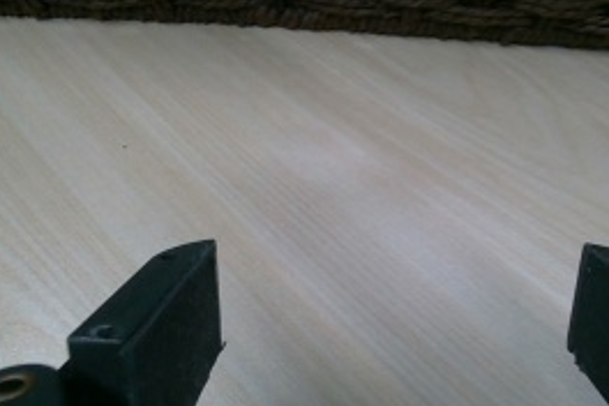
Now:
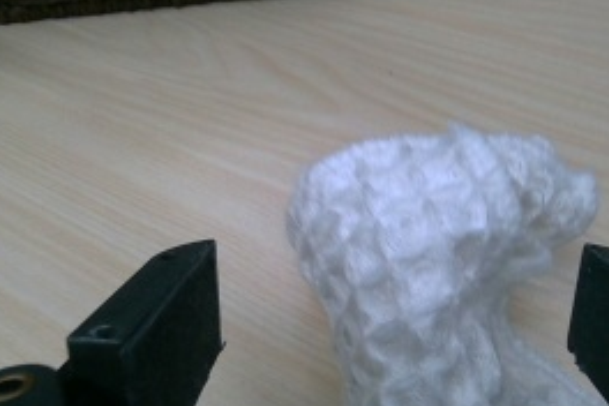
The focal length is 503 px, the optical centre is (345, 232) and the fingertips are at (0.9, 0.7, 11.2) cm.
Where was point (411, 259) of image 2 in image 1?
out of view
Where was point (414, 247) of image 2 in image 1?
out of view
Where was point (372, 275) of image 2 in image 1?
out of view
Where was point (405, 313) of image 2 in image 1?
out of view
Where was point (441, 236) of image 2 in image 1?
out of view
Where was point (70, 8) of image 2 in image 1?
[375, 23]
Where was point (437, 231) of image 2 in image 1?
out of view
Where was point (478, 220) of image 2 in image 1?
out of view
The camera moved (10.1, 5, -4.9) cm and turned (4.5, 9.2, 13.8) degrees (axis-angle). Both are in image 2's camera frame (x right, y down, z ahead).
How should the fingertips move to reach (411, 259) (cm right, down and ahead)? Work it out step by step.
In image 1: out of view, so can't triangulate
Estimated depth ≈ 9.9 cm
Right of the camera = (x - centre x) * depth / focal length = (411 - 345) * 9.9 / 503 = 1.3 cm
Down from the camera = (y - centre y) * depth / focal length = (259 - 232) * 9.9 / 503 = 0.5 cm
Offset = (right, down, depth) - fingertips = (1.3, 0.5, 9.9) - (0.9, 0.7, 11.2) = (0.4, -0.2, -1.3) cm
Would closing now pinch that exact spot? yes
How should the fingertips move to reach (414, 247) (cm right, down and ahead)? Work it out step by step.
In image 1: out of view, so can't triangulate
Estimated depth ≈ 10.0 cm
Right of the camera = (x - centre x) * depth / focal length = (414 - 345) * 10.0 / 503 = 1.4 cm
Down from the camera = (y - centre y) * depth / focal length = (247 - 232) * 10.0 / 503 = 0.3 cm
Offset = (right, down, depth) - fingertips = (1.4, 0.3, 10.0) - (0.9, 0.7, 11.2) = (0.5, -0.4, -1.2) cm
Would closing now pinch that exact spot? yes
